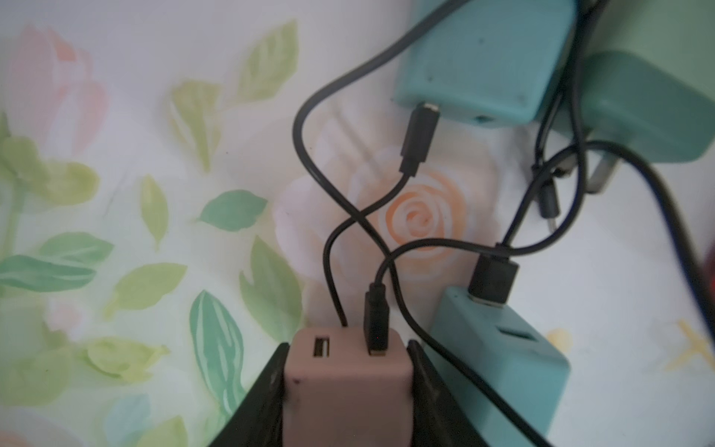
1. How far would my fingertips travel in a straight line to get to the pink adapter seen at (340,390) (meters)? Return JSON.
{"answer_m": 0.023}
